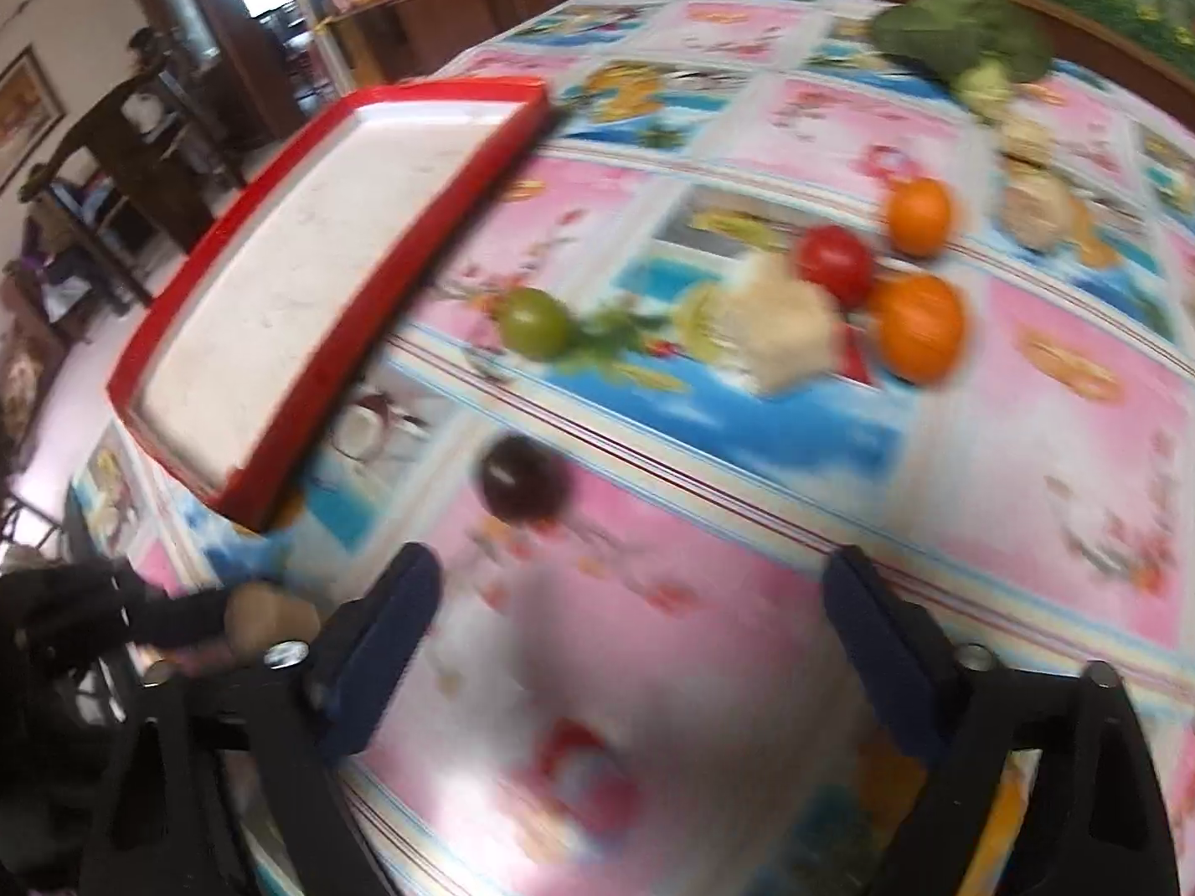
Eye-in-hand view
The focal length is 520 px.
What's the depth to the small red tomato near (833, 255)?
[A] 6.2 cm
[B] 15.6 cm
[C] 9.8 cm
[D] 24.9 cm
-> [B] 15.6 cm
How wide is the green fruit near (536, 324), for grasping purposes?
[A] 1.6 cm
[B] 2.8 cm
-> [B] 2.8 cm
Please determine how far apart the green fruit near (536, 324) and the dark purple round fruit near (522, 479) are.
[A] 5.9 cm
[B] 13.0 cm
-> [A] 5.9 cm
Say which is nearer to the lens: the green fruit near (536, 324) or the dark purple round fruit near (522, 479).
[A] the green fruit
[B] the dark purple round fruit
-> [B] the dark purple round fruit
